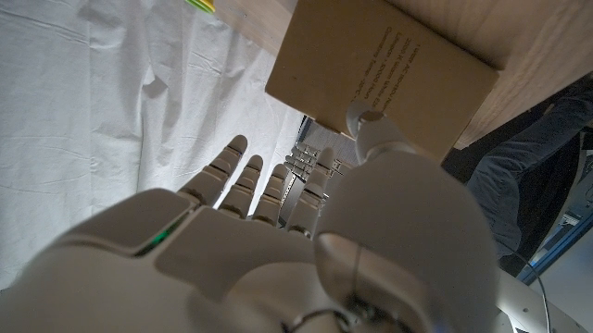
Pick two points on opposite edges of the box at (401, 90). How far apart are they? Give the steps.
Physical size ≈ 14.9 cm
Edges: (289, 25), (464, 127)
Apparent size = √((464 − 289)² + (127 − 25)²) = 203 px
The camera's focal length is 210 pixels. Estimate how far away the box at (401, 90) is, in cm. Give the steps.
Distance from the camera = focal length × physical size ÷ apparent size = 210 × 14.9 ÷ 203 = 15.4 cm
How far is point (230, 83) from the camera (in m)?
0.793
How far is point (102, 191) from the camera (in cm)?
65.1
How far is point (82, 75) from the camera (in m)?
0.500
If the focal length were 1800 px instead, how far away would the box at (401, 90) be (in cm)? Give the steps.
Distance from the camera = focal length × physical size ÷ apparent size = 1800 × 14.9 ÷ 203 = 132.1 cm
